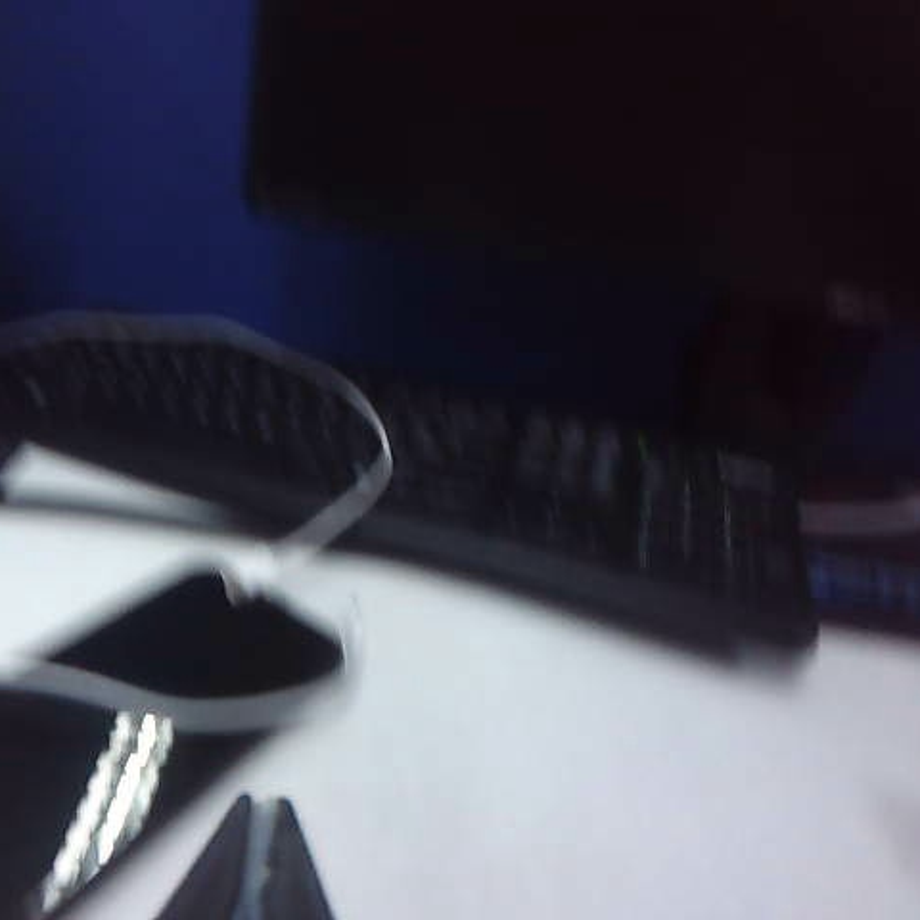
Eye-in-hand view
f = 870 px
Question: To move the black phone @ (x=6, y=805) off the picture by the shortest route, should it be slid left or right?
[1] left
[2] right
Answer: [1]

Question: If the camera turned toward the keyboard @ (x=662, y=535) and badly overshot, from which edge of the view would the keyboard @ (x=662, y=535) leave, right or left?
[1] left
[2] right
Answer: [1]

